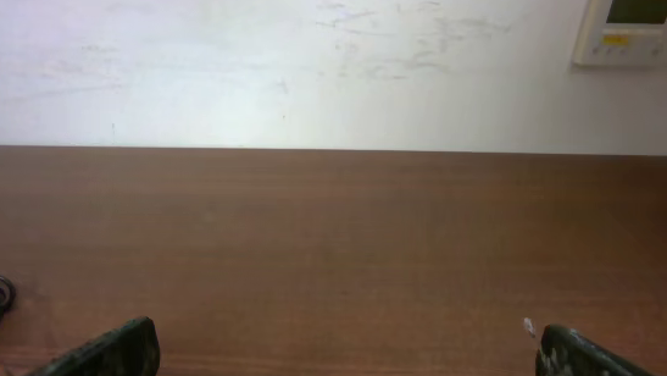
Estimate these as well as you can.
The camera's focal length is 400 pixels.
Prompt: Tell me the distance between the camera and the point at (120, 159). Tell me briefly.
Response: Depth: 600 millimetres.

Prompt: depth from camera for the point at (73, 325)
Tell me briefly.
Response: Depth: 319 millimetres.

Prompt: I want to know how far the point at (271, 327) is from the camera. Tell me briefly.
Response: Somewhere near 315 millimetres.

Prompt: Tell me the distance between the point at (351, 20) and the point at (73, 325). Tell me briefly.
Response: They're about 470 millimetres apart.

